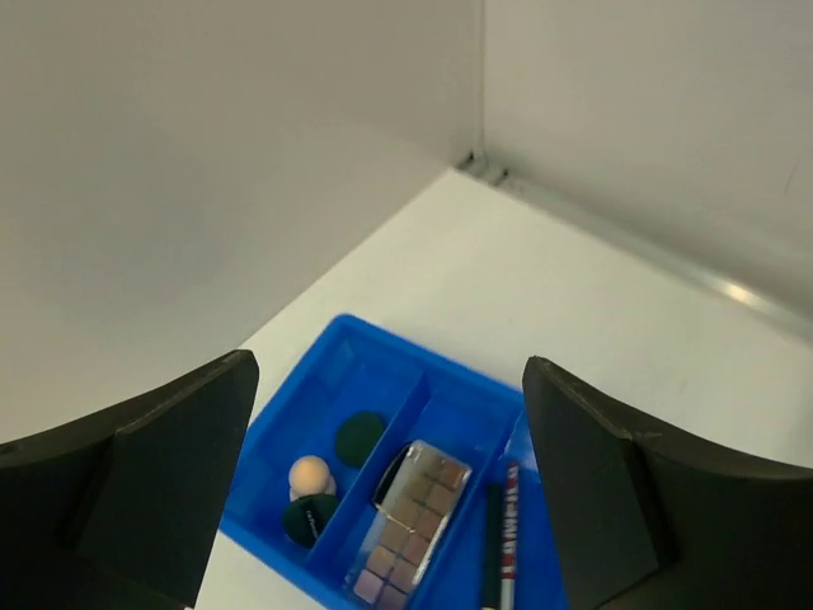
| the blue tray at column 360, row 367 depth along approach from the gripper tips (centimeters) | 19.2 |
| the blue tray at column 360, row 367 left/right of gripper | left |
